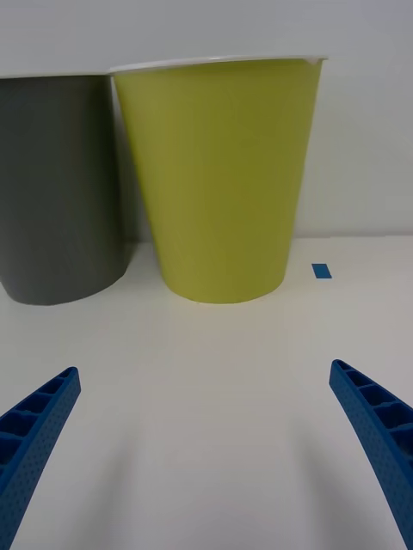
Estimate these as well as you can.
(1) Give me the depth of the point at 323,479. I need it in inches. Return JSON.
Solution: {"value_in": 8.0}
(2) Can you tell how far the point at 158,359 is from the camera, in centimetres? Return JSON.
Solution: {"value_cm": 30.1}
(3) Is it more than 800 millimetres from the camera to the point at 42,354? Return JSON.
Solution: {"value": false}
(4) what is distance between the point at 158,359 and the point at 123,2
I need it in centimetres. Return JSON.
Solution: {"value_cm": 40.3}
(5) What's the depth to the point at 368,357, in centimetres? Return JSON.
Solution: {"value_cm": 28.8}
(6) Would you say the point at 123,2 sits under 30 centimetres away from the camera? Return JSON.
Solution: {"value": false}
